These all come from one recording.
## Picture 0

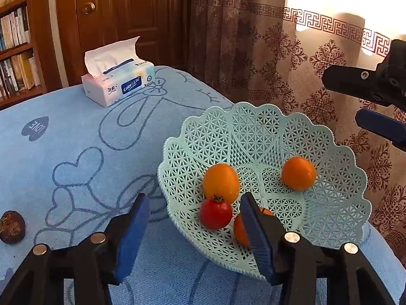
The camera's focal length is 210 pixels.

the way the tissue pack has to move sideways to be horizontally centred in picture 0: right.
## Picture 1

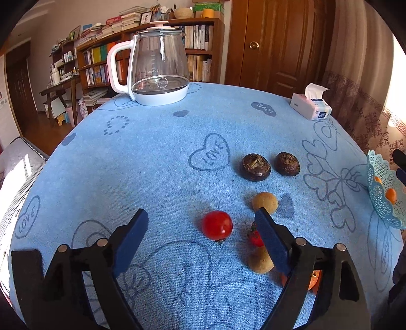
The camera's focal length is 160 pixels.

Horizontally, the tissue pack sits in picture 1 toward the right.
